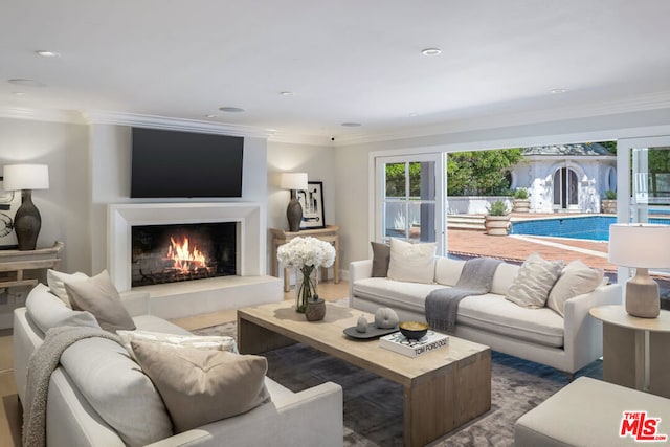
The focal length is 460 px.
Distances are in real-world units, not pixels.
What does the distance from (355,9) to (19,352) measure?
2728 mm

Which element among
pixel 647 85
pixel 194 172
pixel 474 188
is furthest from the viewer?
pixel 474 188

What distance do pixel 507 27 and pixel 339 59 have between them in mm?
1046

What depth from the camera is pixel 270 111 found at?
4871 millimetres

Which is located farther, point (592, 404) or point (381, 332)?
point (381, 332)

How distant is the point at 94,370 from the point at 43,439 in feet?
1.90

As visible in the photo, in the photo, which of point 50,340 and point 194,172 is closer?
point 50,340

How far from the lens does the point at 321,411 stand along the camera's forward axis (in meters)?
1.89

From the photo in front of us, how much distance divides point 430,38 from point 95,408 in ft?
7.86

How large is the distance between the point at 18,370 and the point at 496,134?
4903mm

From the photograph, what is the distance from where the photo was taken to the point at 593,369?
362 centimetres

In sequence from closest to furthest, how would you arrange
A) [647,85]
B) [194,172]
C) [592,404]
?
[592,404] < [647,85] < [194,172]

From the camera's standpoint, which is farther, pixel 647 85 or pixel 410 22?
pixel 647 85

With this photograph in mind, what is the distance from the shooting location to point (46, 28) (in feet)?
8.07

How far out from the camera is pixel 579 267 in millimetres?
3738

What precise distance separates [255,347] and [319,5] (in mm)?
2770

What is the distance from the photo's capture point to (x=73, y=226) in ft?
16.7

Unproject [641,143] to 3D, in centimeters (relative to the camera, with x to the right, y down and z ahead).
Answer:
(278, -72, 421)

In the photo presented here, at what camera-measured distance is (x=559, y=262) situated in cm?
392

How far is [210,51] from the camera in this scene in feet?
9.43

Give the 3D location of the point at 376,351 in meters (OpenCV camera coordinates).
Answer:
(0.25, 0.78, 2.83)

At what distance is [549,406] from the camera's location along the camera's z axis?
2086 millimetres

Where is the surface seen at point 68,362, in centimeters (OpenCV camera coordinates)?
(-107, 56, 187)
